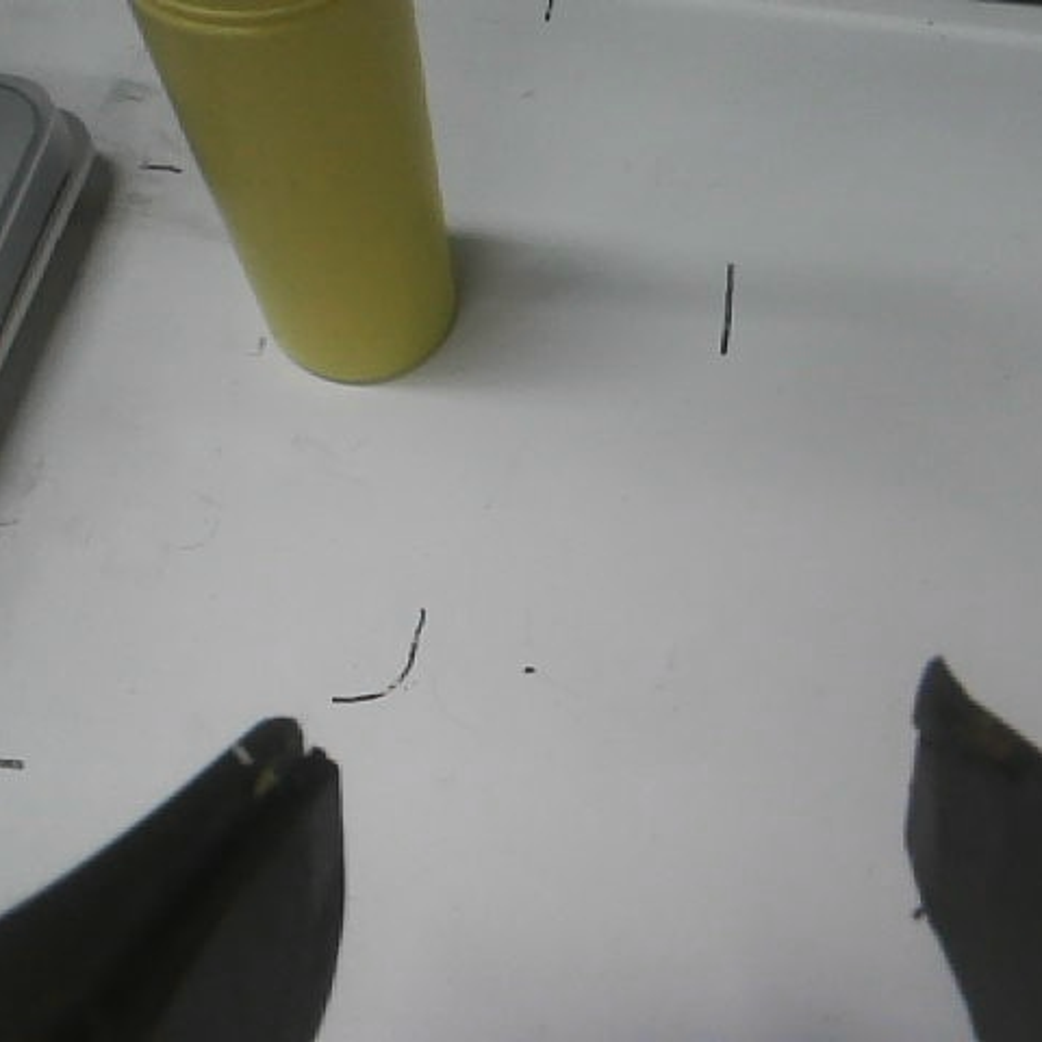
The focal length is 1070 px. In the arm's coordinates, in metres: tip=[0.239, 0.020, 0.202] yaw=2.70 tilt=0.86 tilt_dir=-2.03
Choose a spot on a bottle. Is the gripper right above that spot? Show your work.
Bottle: pixel (296, 96)
Spot straight below the gripper: (614, 958)
Error right in the picture ≈ -0.069 m
Error up in the picture ≈ 0.167 m
Picture right, in the arm's axes = (cos(yaw), sin(yaw)) = (cos(2.70), sin(2.70)) = (-0.904, 0.427)
Picture up, in the arm's axes = (-sin(yaw), cos(yaw)) = (-0.427, -0.904)
Move = error right * picture right + error up * picture up = -0.069 * (-0.904, 0.427) + 0.167 * (-0.427, -0.904) = (-0.009, -0.180) m
Goal = tip + move = (0.239, 0.020) + (-0.009, -0.180) = (0.230, -0.160) m
Distance to move = sqrt((-0.009)^2 + (-0.180)^2) = 0.180 m
Lined up (within 0.02 m)? 0.180 >= 0.02, so no
